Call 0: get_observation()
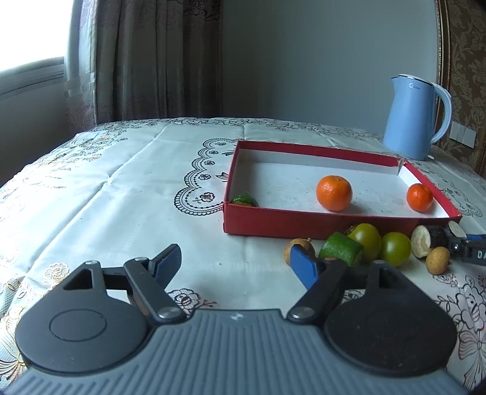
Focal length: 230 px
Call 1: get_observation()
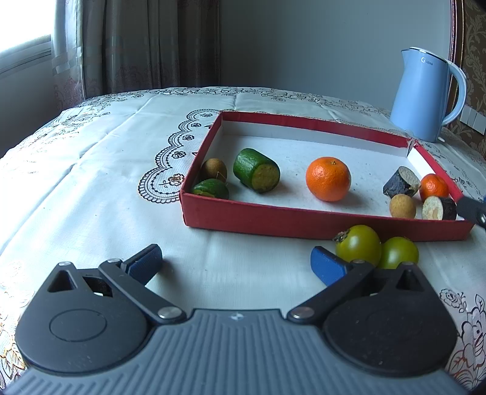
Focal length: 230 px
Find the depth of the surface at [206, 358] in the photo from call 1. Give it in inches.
That's 1.7 in.

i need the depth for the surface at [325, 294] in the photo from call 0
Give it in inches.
The surface at [325, 294] in the photo from call 0 sits about 2.7 in away.

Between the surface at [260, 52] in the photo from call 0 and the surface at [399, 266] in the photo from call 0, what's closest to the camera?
The surface at [399, 266] in the photo from call 0 is nearer.

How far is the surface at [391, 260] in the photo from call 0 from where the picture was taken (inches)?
Around 6.5 in.

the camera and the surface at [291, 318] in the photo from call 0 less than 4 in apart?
Yes

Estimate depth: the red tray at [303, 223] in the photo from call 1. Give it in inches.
About 6.1 in.

